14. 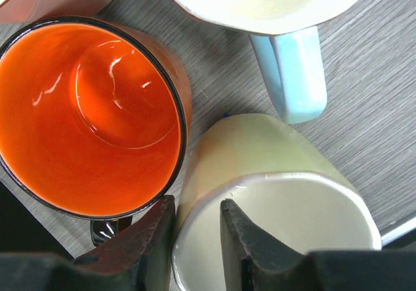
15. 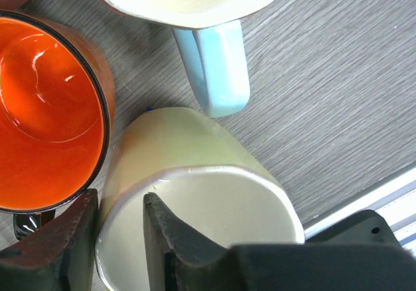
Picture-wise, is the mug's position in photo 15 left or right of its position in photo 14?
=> Left.
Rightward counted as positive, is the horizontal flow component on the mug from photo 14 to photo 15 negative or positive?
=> Negative.
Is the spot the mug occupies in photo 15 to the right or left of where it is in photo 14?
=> Left.
